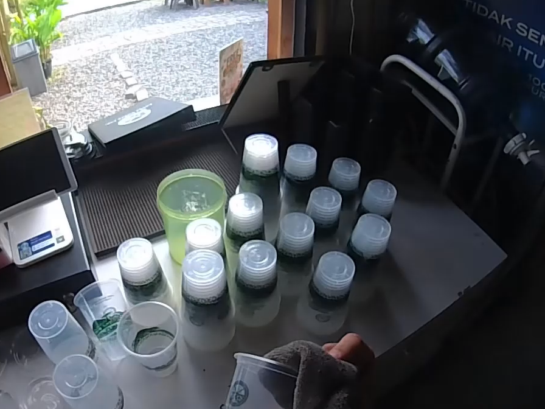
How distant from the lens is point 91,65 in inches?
169.47

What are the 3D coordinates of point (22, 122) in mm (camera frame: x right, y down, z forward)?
(-503, -181, 629)

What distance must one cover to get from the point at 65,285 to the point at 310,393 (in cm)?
50.7

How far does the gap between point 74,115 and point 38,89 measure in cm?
103.8

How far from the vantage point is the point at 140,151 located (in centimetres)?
92.2

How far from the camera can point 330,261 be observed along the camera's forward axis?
22.00 inches

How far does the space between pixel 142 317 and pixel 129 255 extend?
0.394ft

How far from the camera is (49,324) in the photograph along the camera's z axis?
0.39 meters

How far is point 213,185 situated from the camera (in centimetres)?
74.0

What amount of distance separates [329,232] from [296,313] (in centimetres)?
16.9

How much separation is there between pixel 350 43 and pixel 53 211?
2.793ft

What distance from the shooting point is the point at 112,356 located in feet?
1.71

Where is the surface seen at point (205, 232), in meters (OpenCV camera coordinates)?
(-0.105, 0.043, 0.579)

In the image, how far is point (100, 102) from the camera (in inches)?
140.89

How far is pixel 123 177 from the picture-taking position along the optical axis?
89.1 centimetres

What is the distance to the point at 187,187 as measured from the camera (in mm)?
709

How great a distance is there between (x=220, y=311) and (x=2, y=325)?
15.94 inches

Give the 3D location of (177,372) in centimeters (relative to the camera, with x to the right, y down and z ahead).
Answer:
(-14.4, 26.6, 53.6)
